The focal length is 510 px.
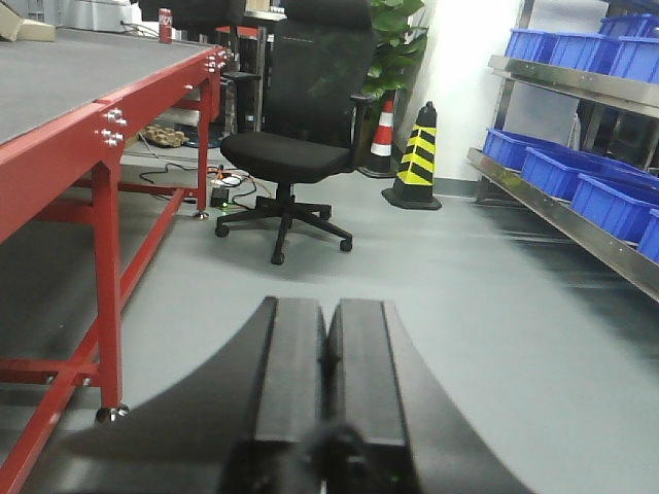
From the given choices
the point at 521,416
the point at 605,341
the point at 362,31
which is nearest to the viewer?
the point at 521,416

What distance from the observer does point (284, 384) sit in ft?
0.282

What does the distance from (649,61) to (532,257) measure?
1.014 m

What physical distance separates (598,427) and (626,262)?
2.216ft

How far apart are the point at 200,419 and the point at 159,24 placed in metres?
2.575

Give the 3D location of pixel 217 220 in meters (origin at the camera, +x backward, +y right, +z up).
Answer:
(-2.265, -0.446, 0.012)

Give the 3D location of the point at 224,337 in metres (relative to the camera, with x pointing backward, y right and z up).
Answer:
(-1.601, -0.292, -0.358)

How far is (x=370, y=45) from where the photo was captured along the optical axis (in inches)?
90.32

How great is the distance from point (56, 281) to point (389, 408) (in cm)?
194.0

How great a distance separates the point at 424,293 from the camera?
2025mm

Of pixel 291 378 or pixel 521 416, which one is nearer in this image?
pixel 291 378

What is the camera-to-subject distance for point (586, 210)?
211.1 centimetres

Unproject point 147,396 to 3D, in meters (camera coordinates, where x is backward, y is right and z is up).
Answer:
(-1.331, -0.443, -0.452)

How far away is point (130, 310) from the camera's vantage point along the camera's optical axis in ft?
5.486

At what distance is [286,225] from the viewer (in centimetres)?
220.7

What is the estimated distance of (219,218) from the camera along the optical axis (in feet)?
7.444

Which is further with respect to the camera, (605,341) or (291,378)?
(605,341)

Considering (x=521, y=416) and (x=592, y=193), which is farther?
(x=592, y=193)

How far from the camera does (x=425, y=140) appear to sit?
114.58 inches

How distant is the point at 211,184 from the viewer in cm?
285.9

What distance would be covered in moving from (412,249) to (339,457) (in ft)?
7.816

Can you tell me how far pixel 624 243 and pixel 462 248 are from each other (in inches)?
29.62

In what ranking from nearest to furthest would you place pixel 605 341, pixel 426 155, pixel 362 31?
pixel 605 341
pixel 362 31
pixel 426 155
